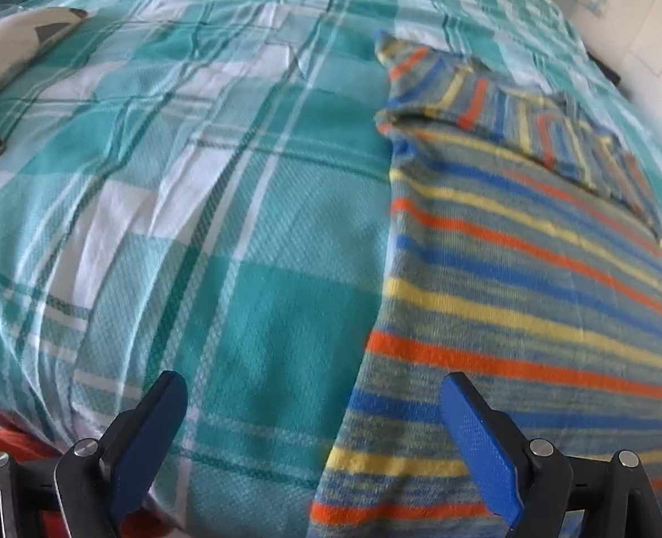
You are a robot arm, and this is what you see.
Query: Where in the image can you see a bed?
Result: (215, 223)
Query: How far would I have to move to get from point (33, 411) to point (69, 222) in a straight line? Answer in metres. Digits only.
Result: 0.105
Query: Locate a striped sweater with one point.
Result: (529, 290)
